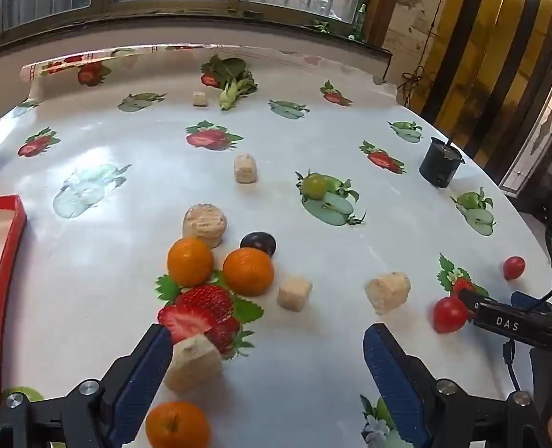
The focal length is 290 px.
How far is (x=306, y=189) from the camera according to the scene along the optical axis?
326 mm

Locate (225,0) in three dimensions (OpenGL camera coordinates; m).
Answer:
(-0.214, 1.015, -1.015)

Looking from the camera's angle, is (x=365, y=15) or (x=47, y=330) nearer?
(x=47, y=330)

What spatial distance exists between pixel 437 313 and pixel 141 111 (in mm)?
478

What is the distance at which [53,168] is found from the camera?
0.260 metres

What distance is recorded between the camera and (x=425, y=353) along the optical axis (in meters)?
0.214

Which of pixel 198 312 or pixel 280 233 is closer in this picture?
pixel 198 312

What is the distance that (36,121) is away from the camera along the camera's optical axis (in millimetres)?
325

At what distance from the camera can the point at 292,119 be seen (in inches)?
20.22

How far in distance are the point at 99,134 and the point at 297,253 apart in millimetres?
306

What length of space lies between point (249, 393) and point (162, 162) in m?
0.262

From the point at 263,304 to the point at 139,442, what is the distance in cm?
13.4

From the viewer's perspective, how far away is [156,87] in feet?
1.604

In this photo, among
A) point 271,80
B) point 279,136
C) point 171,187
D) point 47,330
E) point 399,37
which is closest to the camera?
point 47,330

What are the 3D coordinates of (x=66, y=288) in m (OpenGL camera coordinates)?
(-0.155, -0.044, -0.171)

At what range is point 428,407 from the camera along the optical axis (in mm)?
62

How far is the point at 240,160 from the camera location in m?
0.324

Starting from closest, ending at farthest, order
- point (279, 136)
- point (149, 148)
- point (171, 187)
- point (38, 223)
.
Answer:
point (38, 223)
point (171, 187)
point (149, 148)
point (279, 136)

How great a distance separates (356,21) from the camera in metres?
1.129

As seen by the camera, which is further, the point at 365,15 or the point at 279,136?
the point at 365,15

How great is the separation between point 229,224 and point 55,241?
0.161 metres

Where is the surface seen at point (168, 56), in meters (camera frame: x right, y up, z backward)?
(-0.207, 0.336, -0.481)

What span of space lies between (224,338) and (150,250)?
3.77 inches
